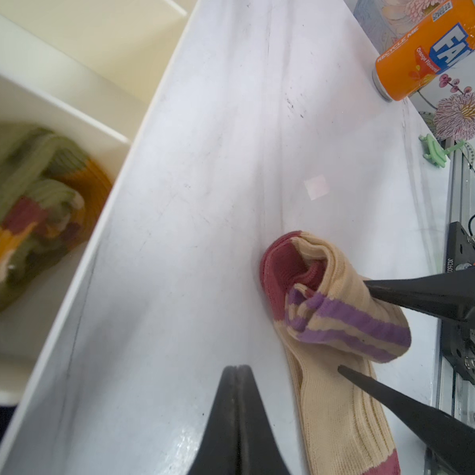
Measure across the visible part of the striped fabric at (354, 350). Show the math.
True span ≈ 8.3 cm
Edge pixels: (290, 367), (410, 336)
Span in the image = √((410 - 290)² + (367 - 336)²) = 124 px
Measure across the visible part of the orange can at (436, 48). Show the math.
True span ≈ 6.2 cm
Edge pixels: (418, 24), (450, 67)
Span in the image = √((450 - 418)² + (67 - 24)²) = 54 px
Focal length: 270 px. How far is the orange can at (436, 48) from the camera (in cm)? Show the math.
Distance = focal length × true span / span in the image = 270 × 6.2 / 54 = 31.0 cm
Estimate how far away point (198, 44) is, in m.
0.214
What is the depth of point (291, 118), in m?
0.255
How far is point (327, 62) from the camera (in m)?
0.320
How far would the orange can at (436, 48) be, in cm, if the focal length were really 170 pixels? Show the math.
Distance = focal length × true span / span in the image = 170 × 6.2 / 54 = 19.5 cm
